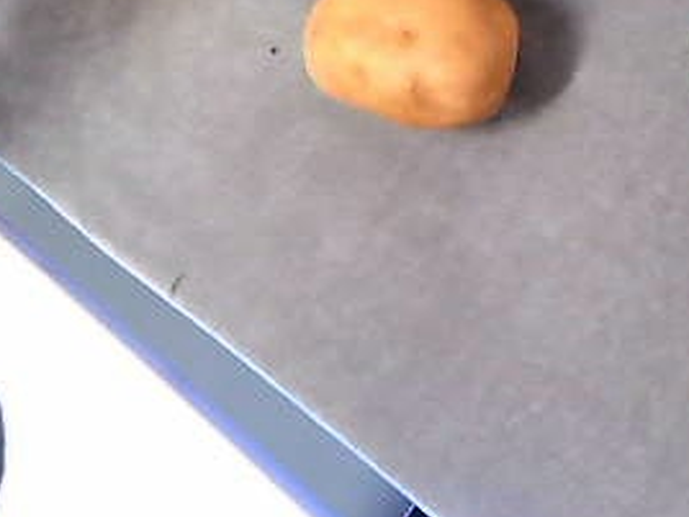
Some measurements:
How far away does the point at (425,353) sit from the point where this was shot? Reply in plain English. Seen from the camera, the point at (425,353) lies at a depth of 44.6 centimetres.
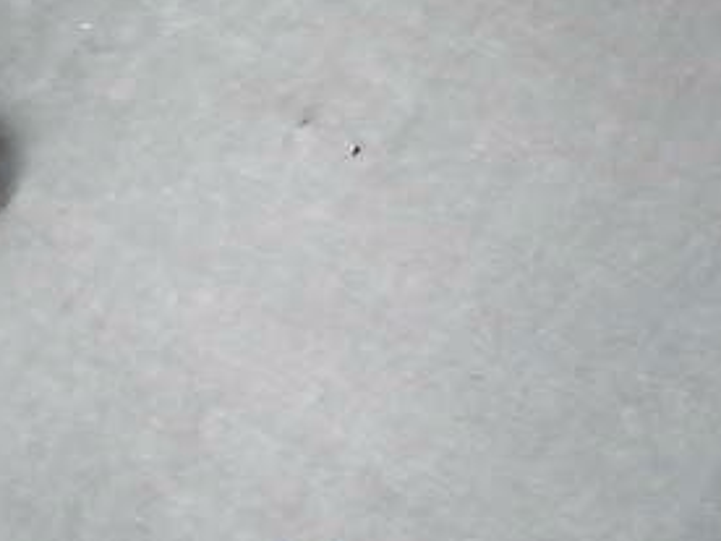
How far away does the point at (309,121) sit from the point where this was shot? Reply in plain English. Seen from the camera, the point at (309,121) lies at a depth of 47.7 centimetres.
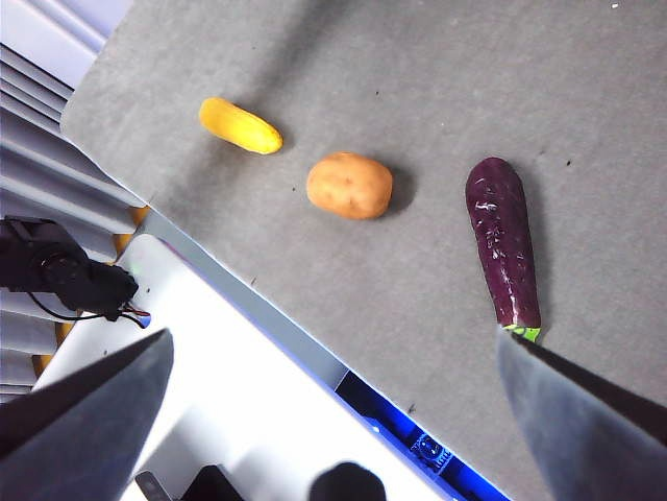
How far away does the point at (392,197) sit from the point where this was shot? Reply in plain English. Seen from the camera, the point at (392,197) lies at a depth of 47.0 centimetres.
